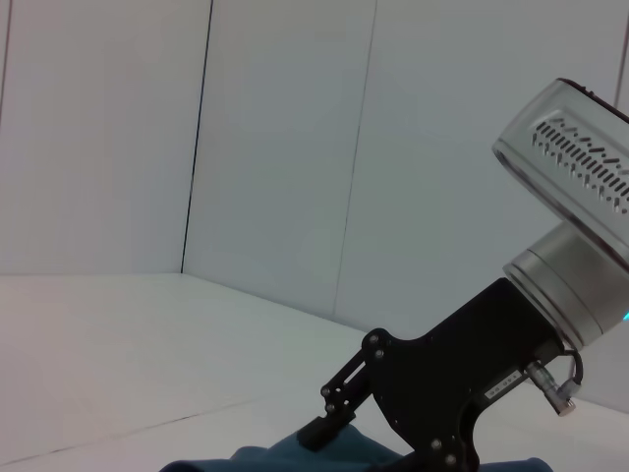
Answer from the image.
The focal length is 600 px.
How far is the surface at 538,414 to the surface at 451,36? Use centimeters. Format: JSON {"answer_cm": 54.8}
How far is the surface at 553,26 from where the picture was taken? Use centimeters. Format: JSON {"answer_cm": 80.8}
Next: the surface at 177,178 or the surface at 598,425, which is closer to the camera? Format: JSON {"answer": "surface at 598,425"}
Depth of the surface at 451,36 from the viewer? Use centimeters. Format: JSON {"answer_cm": 90.1}
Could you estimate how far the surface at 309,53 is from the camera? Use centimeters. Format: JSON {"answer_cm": 106.7}
